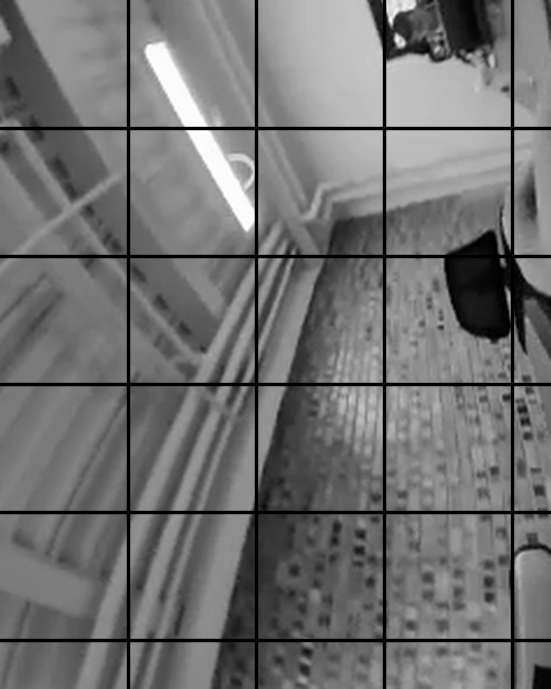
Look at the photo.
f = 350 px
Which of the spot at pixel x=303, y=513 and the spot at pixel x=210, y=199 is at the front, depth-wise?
The spot at pixel x=303, y=513
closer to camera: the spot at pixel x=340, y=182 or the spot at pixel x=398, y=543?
The spot at pixel x=398, y=543
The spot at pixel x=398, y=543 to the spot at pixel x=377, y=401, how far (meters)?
0.73 m
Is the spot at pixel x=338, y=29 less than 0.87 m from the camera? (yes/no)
No
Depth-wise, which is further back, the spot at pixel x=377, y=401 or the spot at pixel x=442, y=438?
The spot at pixel x=377, y=401
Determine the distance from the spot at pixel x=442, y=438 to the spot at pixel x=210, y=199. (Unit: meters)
2.36 m
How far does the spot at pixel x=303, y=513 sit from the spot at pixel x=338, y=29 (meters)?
3.39 m
